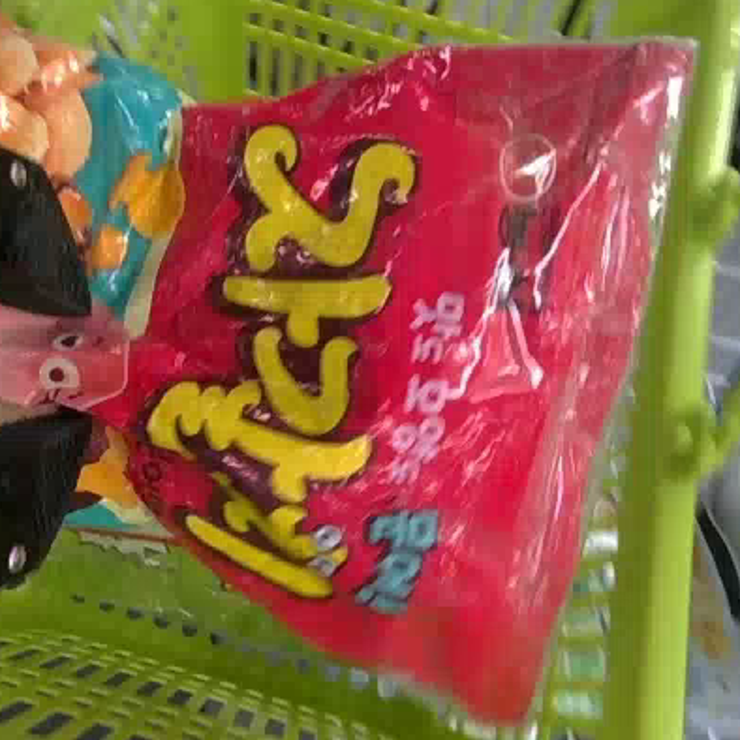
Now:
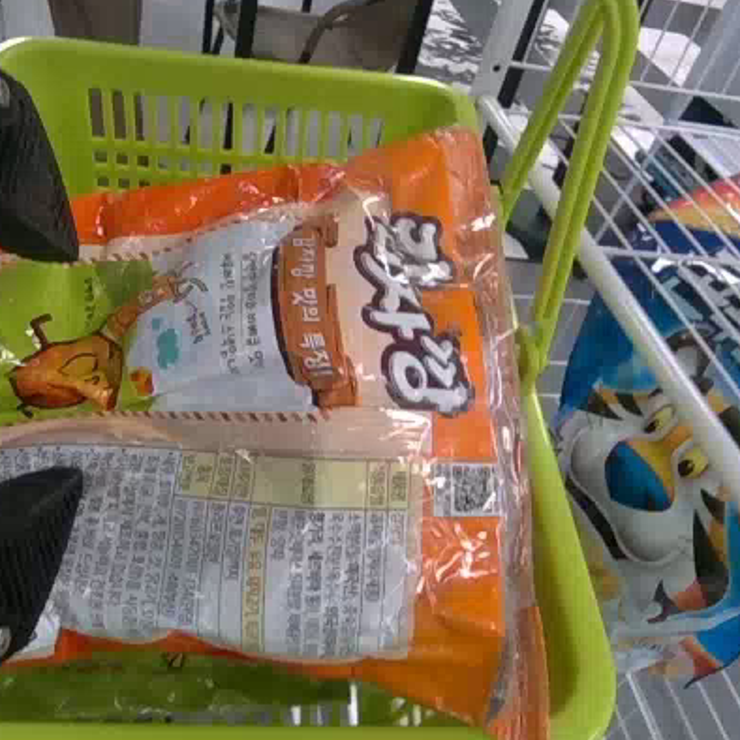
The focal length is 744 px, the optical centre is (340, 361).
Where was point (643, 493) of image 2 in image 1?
out of view
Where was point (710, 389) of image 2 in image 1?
out of view
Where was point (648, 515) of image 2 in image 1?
out of view
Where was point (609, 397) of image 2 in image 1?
out of view
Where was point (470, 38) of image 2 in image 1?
out of view
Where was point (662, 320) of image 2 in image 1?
out of view
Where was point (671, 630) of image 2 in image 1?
out of view
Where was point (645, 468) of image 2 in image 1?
out of view
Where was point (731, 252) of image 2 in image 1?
out of view
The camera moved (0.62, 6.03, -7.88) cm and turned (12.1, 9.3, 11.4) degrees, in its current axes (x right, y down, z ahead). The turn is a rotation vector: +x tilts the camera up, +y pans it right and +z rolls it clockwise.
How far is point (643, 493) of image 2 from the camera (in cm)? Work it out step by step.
Match in image 1: out of view, so can't triangulate
Depth ≈ 47.6 cm
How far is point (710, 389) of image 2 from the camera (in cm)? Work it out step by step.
Match in image 1: out of view, so can't triangulate
Depth ≈ 45.8 cm
